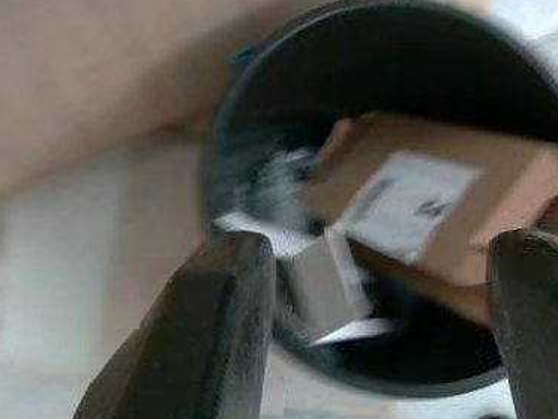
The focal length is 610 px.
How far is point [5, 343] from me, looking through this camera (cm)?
about 65.4 cm
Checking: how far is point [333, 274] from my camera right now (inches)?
about 15.3 in
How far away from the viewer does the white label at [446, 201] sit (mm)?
about 471 mm
